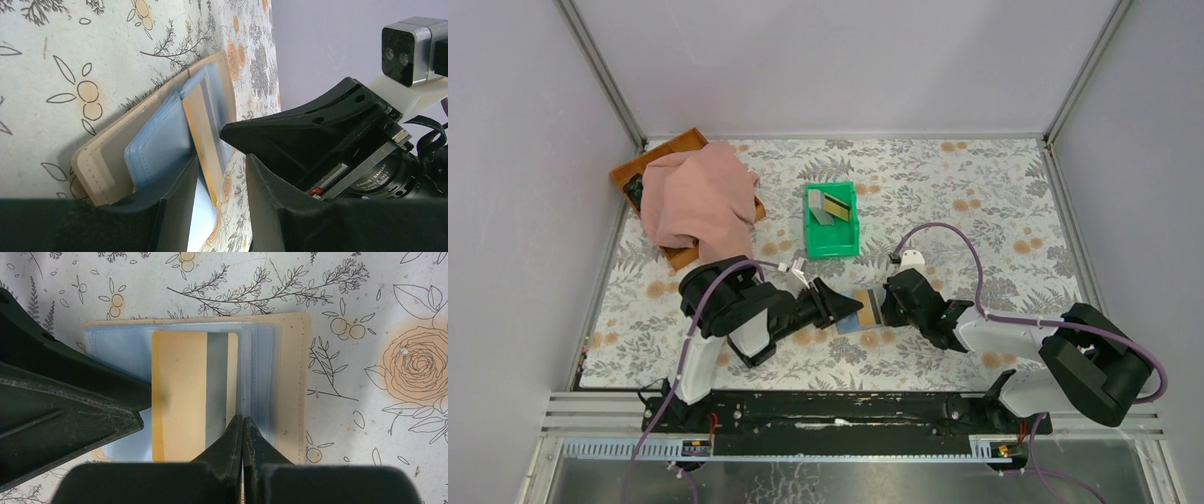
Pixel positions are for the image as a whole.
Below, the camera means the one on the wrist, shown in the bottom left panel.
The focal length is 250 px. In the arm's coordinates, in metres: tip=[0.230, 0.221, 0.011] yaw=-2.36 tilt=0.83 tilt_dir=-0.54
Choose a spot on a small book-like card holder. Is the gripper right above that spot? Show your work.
Small book-like card holder: at (292, 366)
Spot straight below the gripper: (247, 419)
Gap right in the picture ≈ 0.028 m
Gap up in the picture ≈ 0.034 m
Picture right, in the arm's axes = (cos(yaw), sin(yaw)) = (cos(-2.36), sin(-2.36)) = (-0.710, -0.704)
Picture up, in the arm's axes = (-sin(yaw), cos(yaw)) = (0.704, -0.710)
Move = gap right · picture right + gap up · picture up = 0.028 · (-0.710, -0.704) + 0.034 · (0.704, -0.710) = (0.004, -0.044) m
New position = tip + move = (0.230, 0.221) + (0.004, -0.044) = (0.234, 0.177) m
Distance to move = √(0.004² + (-0.044)²) = 0.044 m
Lined up (within 0.02 m)? 0.044 ≥ 0.02, so no
